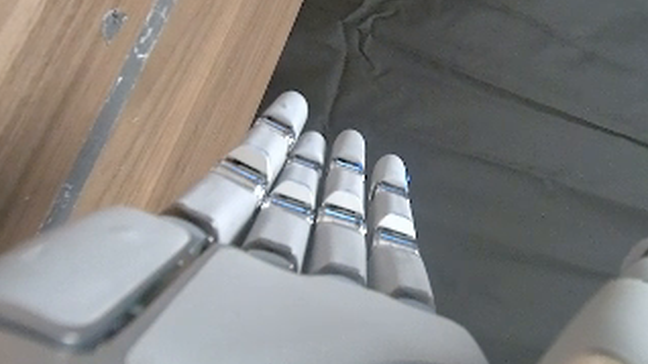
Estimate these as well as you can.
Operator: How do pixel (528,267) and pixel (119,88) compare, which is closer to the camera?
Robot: pixel (119,88)
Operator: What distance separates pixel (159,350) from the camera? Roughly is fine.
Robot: 61 millimeters
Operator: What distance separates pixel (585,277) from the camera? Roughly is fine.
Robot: 511 millimeters
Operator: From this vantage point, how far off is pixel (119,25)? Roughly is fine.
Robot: 238 millimeters
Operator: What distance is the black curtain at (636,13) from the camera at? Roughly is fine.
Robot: 582 millimeters
